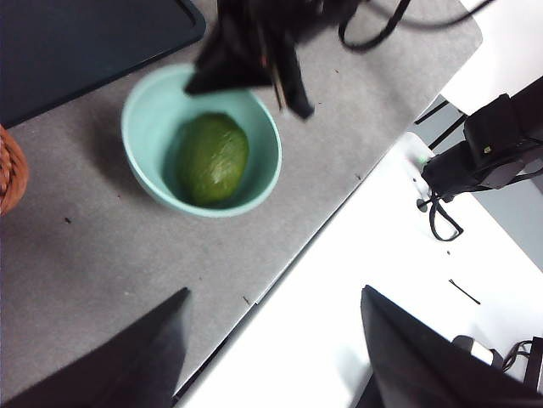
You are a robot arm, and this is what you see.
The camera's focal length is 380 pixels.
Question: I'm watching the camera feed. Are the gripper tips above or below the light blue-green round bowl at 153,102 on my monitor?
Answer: Below

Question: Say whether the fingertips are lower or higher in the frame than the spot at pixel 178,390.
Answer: Higher

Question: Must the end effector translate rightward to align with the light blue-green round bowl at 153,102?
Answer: No

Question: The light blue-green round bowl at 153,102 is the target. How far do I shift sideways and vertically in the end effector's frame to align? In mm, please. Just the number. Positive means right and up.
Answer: -100, 39

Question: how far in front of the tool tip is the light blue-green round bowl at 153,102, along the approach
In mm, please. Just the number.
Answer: 213

